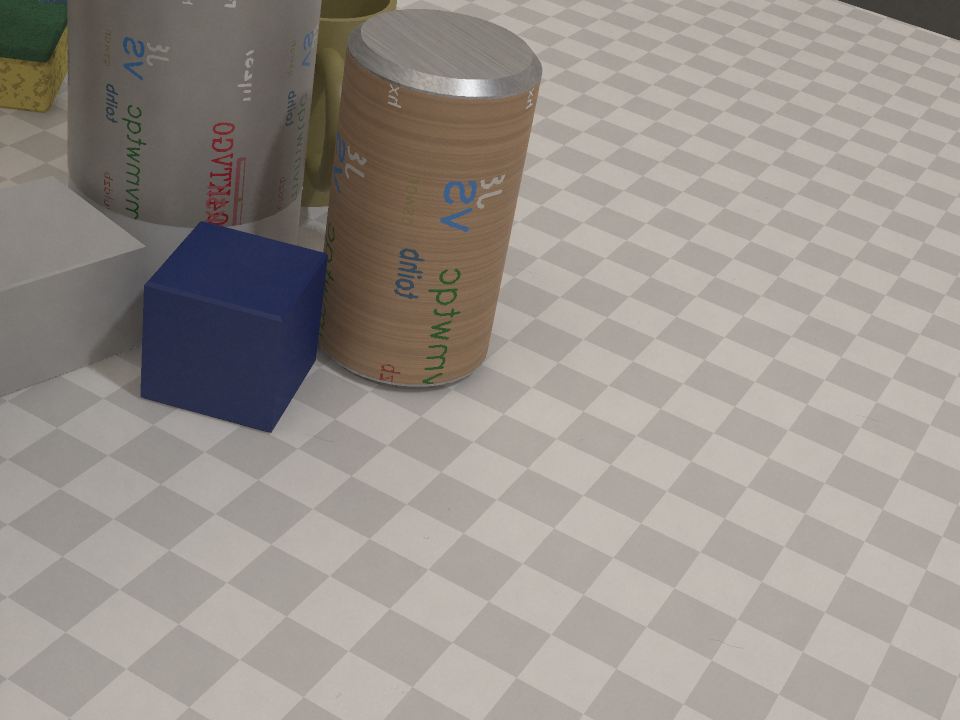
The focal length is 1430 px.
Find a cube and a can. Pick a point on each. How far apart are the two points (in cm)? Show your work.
Cube: at (232, 325), depth ≈ 46.6 cm
Can: at (424, 193), depth ≈ 47.1 cm
Offset across the image ≈ 7.6 cm
Depth offset = 47.1 − 46.6 = 0.5 cm
Total distance = √(offset across the image² + depth offset²) = √(7.6² + 0.5²) = 7.6 cm
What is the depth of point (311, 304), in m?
0.49
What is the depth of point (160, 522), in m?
0.44
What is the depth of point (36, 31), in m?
0.65
